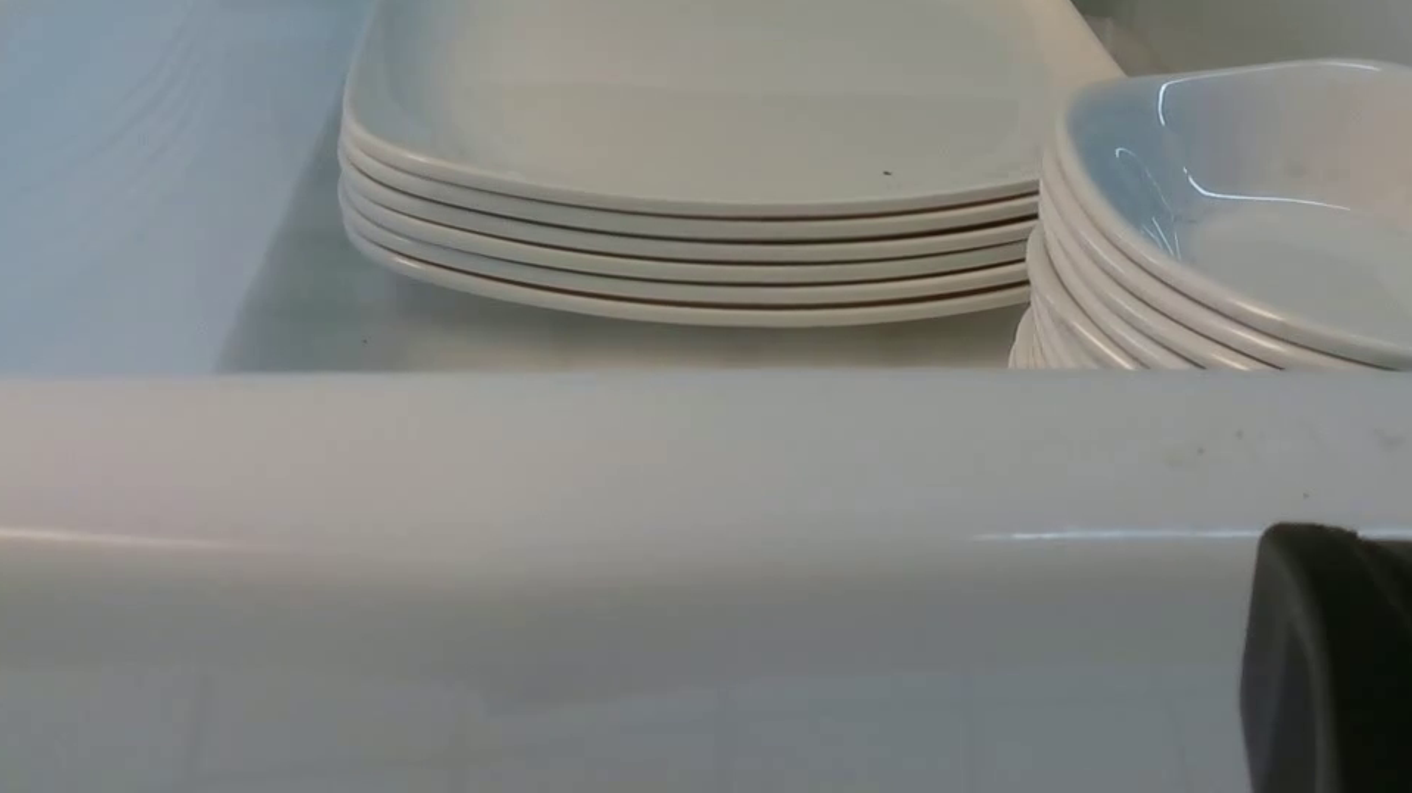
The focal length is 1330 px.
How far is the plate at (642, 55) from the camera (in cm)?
41.2
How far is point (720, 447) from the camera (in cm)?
12.2
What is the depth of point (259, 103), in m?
0.405
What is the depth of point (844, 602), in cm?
11.7
